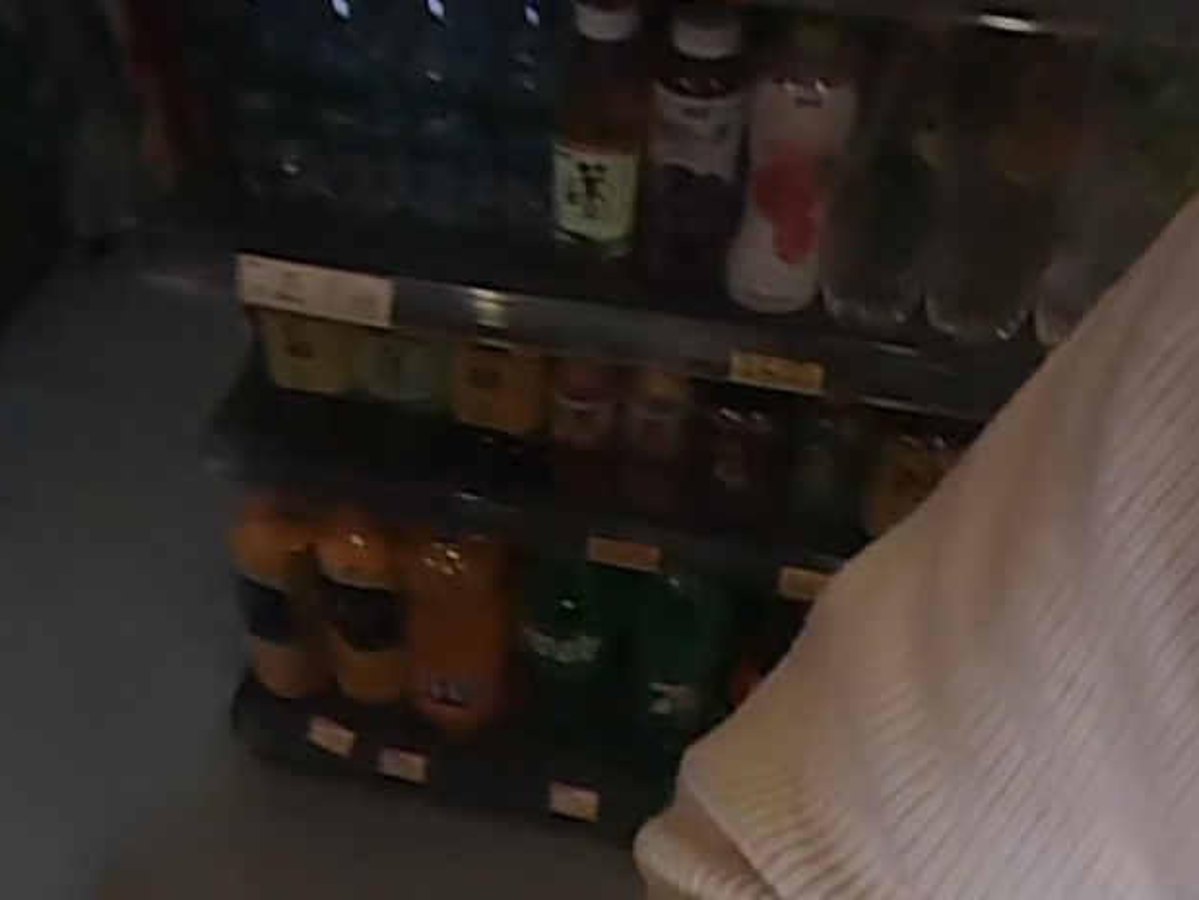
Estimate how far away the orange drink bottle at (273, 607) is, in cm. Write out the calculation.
Endpoints: (265, 493), (288, 698)
True size ~ 21.3 cm
Size in the image = sqrt((288 - 265)**2 + (698 - 493)**2) = 206 px
Focal length ~ 1240 px
Depth = focal length * true size / size in the image = 1240 * 21.3 / 206 = 128.2 cm
